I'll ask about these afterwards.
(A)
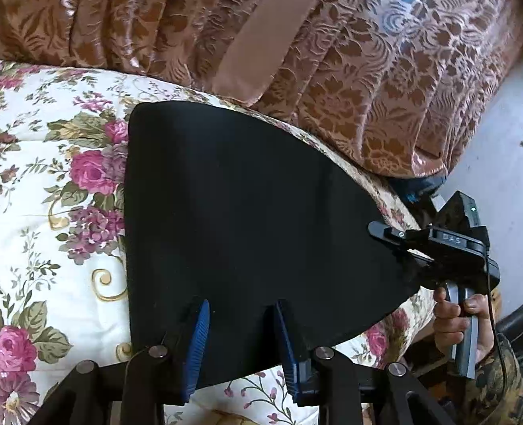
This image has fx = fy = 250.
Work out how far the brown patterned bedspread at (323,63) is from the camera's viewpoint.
55.8 cm
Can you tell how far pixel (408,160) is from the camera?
65.7 cm
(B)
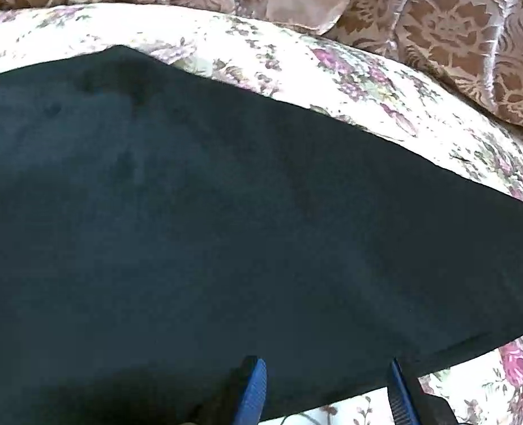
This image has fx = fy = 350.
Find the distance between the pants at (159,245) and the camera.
17.0 cm
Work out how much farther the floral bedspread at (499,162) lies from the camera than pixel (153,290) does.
36.5 cm
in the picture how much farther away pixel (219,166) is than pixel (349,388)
5.4 cm
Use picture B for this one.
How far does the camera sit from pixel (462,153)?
46.6 cm
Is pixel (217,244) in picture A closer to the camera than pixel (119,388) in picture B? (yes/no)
No
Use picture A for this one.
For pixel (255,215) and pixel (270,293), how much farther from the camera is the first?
3.3 cm
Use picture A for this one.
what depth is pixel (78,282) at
12.4 cm
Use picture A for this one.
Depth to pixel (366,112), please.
62.3 cm
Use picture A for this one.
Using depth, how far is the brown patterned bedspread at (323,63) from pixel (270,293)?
63.2 cm
